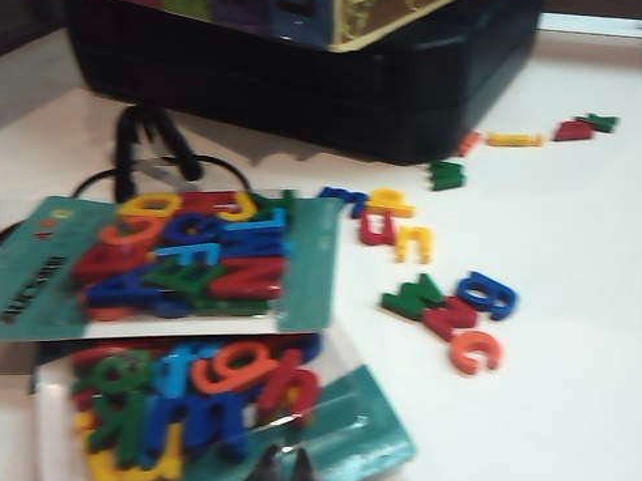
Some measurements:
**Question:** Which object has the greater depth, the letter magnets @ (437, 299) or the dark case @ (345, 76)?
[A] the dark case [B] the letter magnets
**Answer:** [A]

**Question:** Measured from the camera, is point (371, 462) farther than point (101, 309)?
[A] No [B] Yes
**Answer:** [A]

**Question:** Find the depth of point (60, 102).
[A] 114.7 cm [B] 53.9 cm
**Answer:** [B]

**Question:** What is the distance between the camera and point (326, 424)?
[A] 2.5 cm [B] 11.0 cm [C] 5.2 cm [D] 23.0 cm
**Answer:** [D]

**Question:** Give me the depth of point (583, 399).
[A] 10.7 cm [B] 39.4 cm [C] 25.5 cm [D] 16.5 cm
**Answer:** [C]

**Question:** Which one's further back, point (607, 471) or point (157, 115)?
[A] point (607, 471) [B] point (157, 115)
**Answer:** [B]

